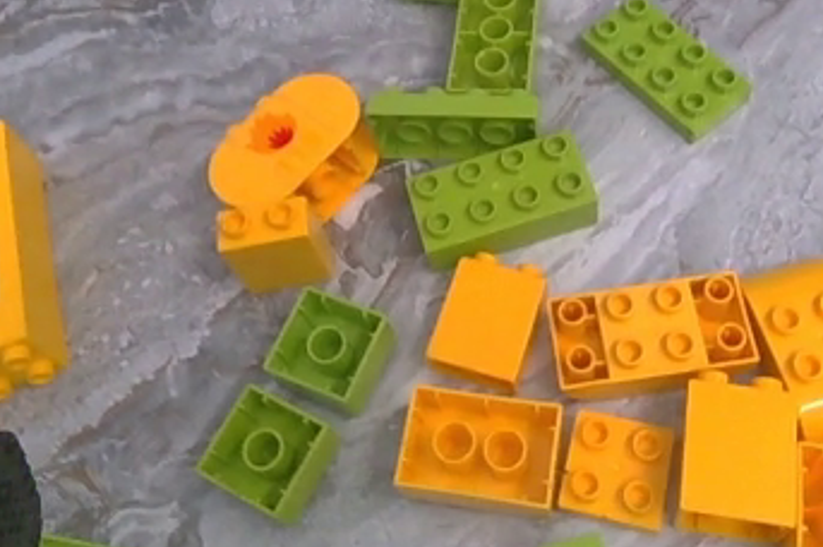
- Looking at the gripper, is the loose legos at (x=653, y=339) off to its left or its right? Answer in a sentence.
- The side of the gripper that the loose legos at (x=653, y=339) is on is the right.
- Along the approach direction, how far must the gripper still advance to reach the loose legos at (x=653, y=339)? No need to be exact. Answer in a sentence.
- In the gripper's forward direction, the gap from the tips to the loose legos at (x=653, y=339) measures 0.18 meters.
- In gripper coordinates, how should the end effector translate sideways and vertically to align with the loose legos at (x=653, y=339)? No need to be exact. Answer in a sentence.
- The sideways and vertical offset from the gripper's axis to the loose legos at (x=653, y=339) is 0.06 meters to the right and 0.12 meters down.
